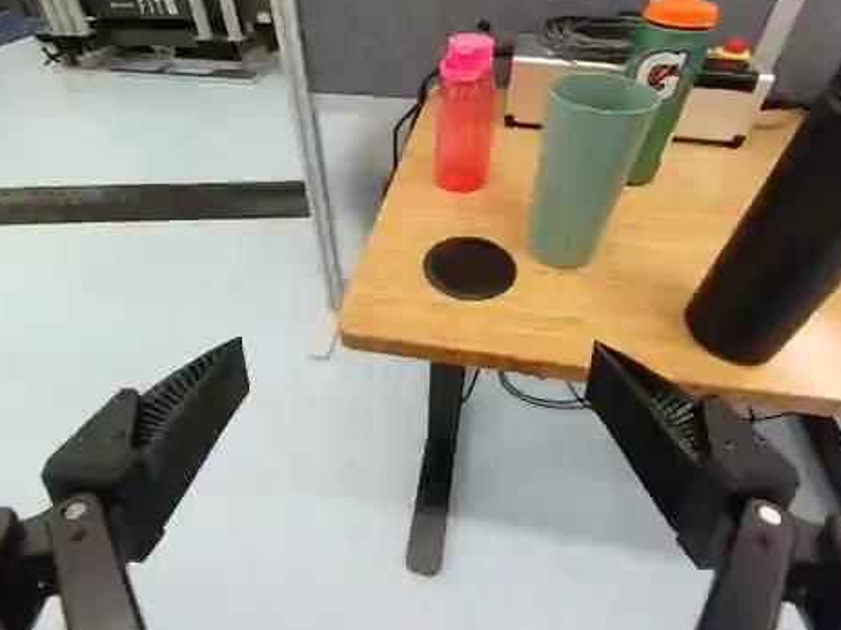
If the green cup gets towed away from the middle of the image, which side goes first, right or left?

right

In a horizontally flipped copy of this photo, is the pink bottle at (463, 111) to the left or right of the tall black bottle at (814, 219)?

right

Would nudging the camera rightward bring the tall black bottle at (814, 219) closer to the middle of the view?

yes

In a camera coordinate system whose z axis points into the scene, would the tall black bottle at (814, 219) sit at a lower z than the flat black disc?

yes

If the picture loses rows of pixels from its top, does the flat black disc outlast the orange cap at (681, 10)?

yes

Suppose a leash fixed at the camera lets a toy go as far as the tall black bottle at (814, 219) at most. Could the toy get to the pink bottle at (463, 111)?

no

